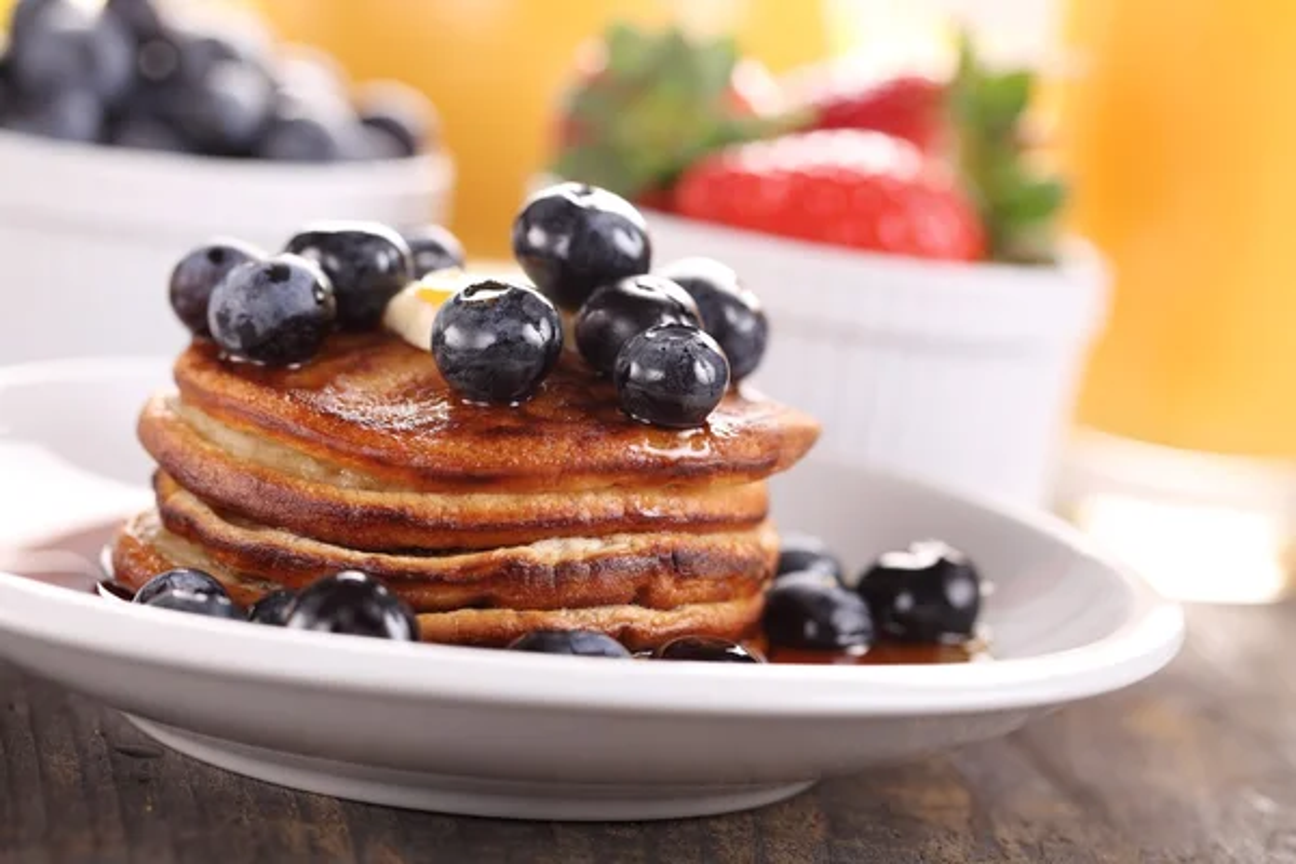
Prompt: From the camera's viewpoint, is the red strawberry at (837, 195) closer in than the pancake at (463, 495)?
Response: No.

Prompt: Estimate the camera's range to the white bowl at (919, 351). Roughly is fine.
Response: 46 cm.

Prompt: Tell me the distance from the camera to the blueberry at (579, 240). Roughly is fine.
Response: 33 cm.

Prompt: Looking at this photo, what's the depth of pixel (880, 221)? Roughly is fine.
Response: 47 cm.

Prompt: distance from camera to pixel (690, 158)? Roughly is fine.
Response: 50 cm.

